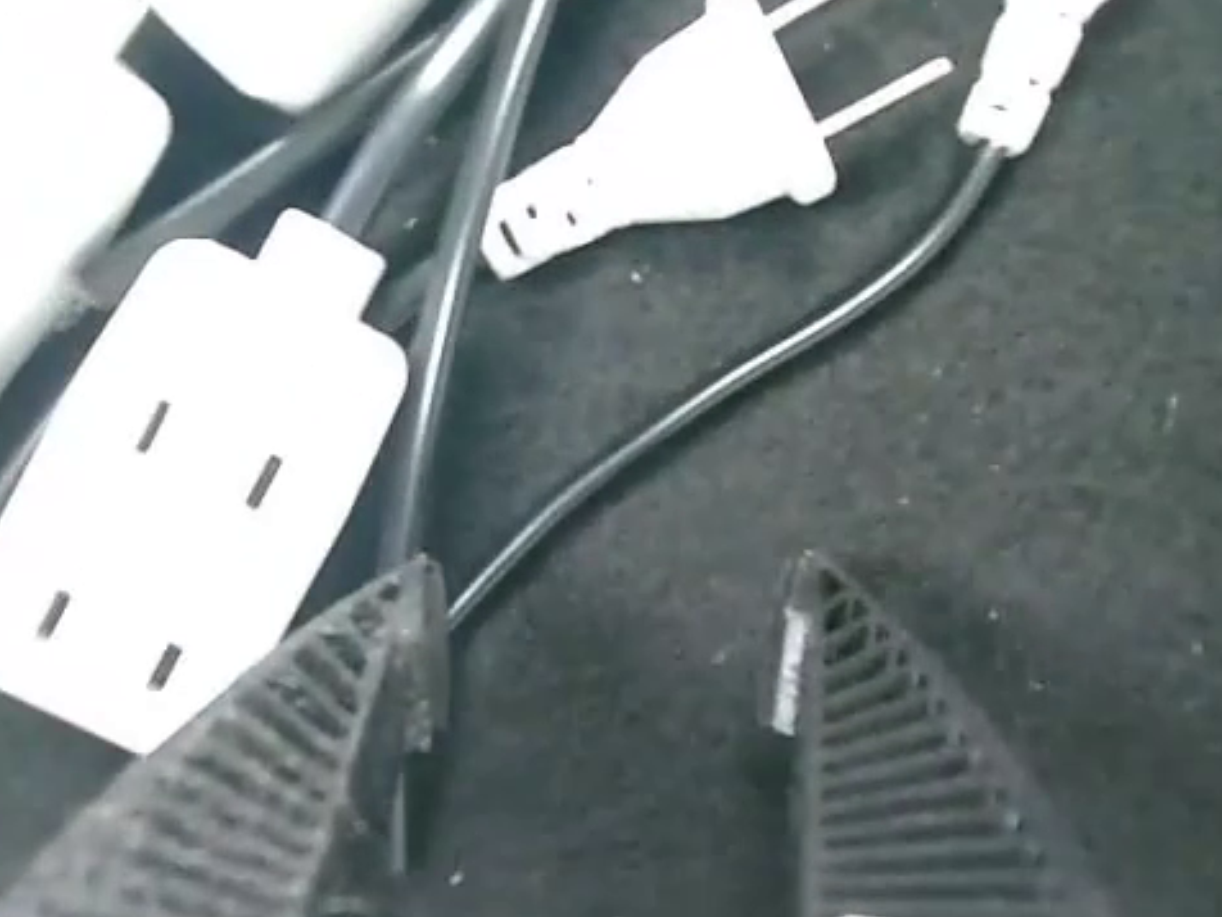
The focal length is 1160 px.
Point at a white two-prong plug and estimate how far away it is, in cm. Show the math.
Location: (707, 132)
Endpoints: (643, 56), (776, 199)
Size in the image = √((776 - 643)² + (199 - 56)²) = 195 px
Physical size ≈ 2.2 cm
Distance = focal length · physical size / size in the image = 1160 · 2.2 / 195 = 13.1 cm
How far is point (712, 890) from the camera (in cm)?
13.5
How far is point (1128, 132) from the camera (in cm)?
13.1
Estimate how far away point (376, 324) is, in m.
0.136
